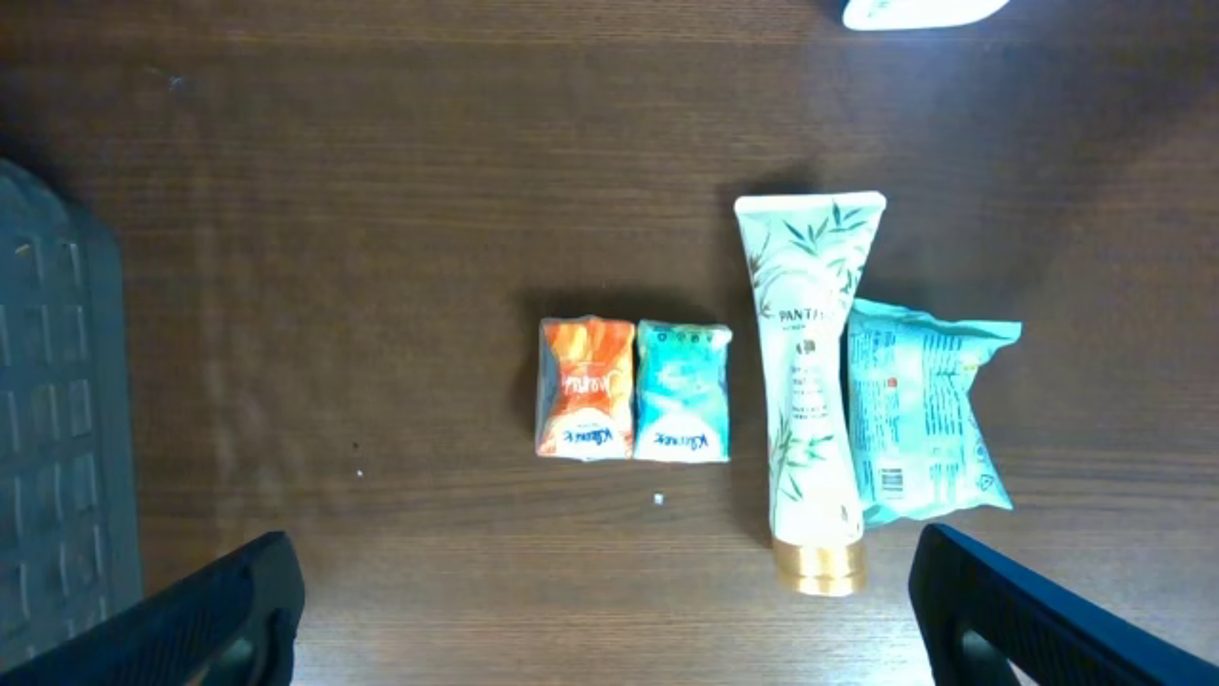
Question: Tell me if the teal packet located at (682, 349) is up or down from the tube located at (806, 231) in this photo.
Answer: down

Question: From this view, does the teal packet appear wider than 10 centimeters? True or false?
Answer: false

